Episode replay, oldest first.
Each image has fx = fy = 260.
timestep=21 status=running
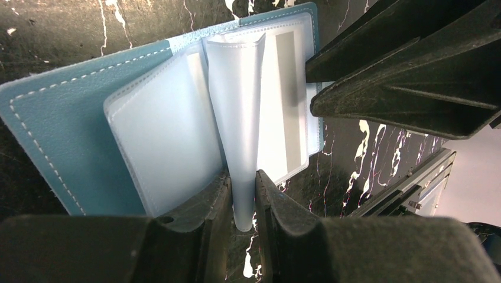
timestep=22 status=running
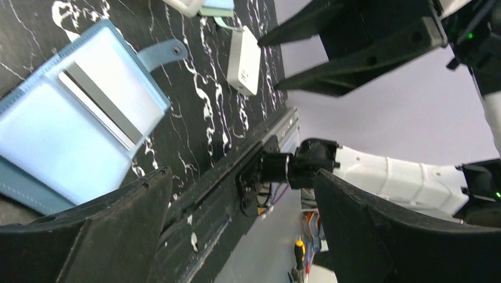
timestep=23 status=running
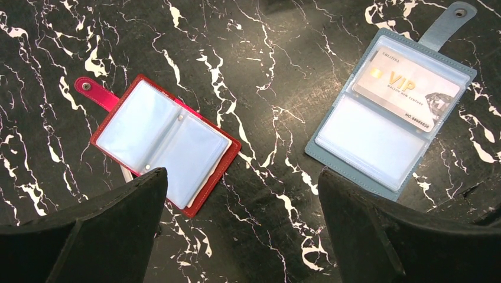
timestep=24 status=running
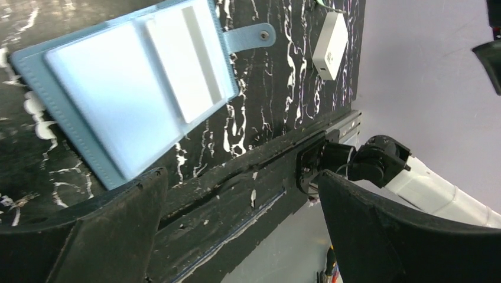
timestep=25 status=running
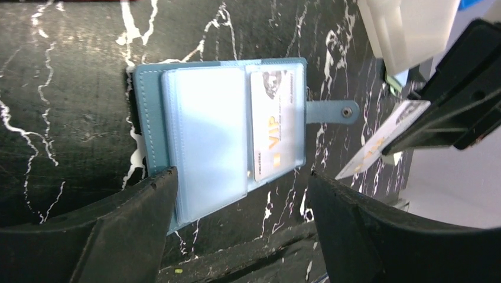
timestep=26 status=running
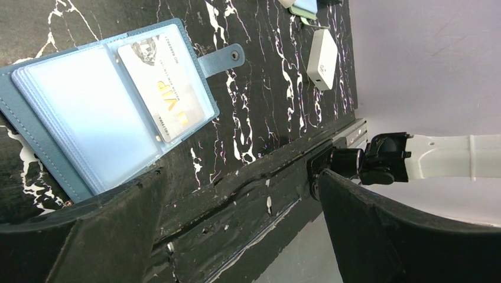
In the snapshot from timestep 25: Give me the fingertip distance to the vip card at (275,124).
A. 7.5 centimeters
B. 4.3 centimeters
A. 7.5 centimeters
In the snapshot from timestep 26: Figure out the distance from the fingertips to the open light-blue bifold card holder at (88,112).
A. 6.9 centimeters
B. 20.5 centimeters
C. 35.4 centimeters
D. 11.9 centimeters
D. 11.9 centimeters
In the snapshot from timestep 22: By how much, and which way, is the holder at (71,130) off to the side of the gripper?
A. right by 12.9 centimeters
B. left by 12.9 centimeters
B. left by 12.9 centimeters
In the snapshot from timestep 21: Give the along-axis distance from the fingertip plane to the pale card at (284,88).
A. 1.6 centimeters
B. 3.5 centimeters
B. 3.5 centimeters
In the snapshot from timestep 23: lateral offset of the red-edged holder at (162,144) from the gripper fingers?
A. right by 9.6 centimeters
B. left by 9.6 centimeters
B. left by 9.6 centimeters
